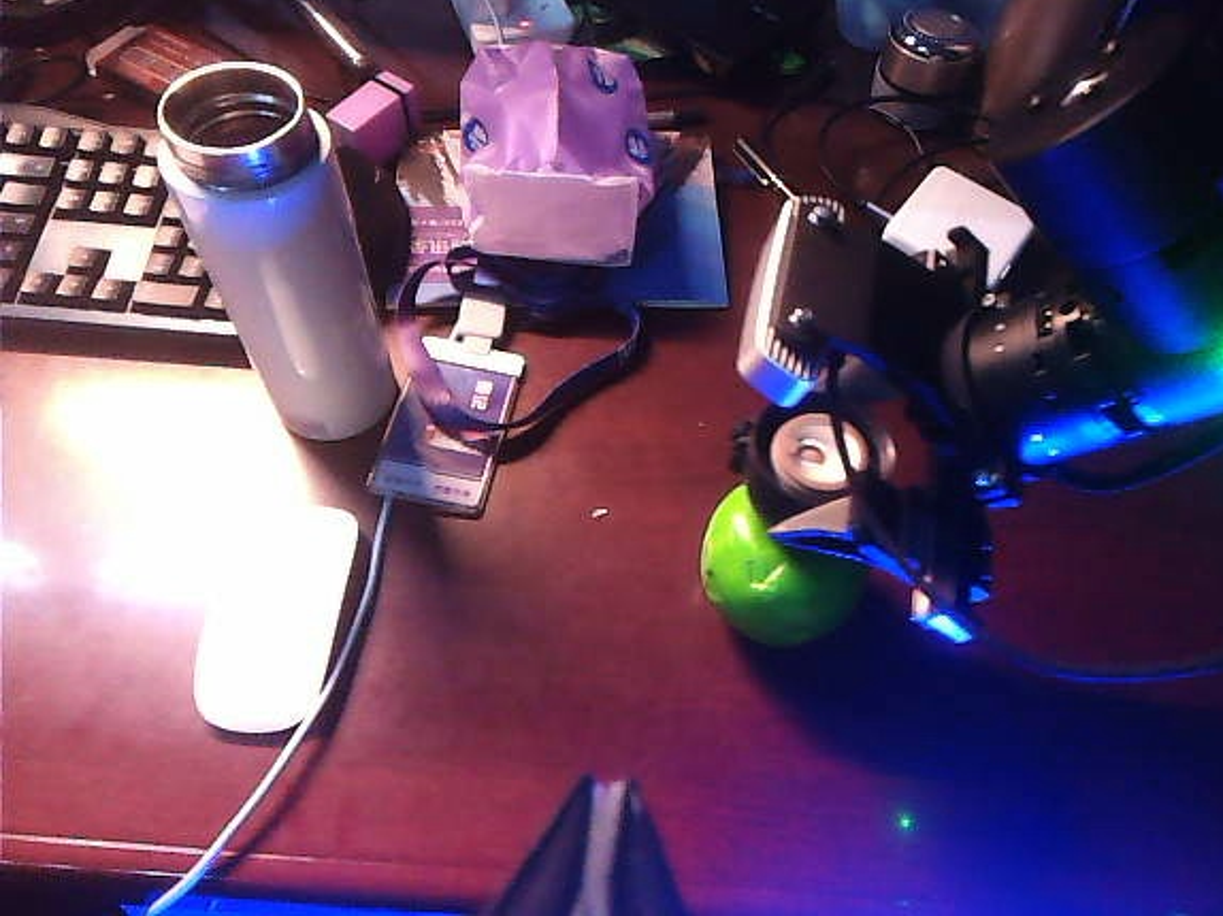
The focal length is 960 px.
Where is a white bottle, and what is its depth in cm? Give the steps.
Position in the image: (248, 158)
Endpoints: (214, 278), (353, 219)
Apparent span = sqrt((353 - 214)^2 + (278 - 219)^2) = 151 px
Physical span: about 6.5 cm
Depth = focal length * physical span / apparent span = 960 * 6.5 / 151 = 41.3 cm
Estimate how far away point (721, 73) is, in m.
0.708
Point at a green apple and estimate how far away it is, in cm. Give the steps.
Position in the image: (778, 595)
Endpoints: (706, 535), (839, 623)
Apparent span = sqrt((839 - 706)^2 + (623 - 535)^2) = 159 px
Physical span: about 7.4 cm
Depth = focal length * physical span / apparent span = 960 * 7.4 / 159 = 44.7 cm
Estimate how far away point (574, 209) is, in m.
0.555
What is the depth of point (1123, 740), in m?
0.478
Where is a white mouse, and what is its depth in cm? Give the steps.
Position in the image: (278, 595)
Endpoints: (245, 730), (296, 513)
Apparent span = sqrt((296 - 245)^2 + (730 - 513)^2) = 223 px
Physical span: about 10.6 cm
Depth = focal length * physical span / apparent span = 960 * 10.6 / 223 = 45.6 cm
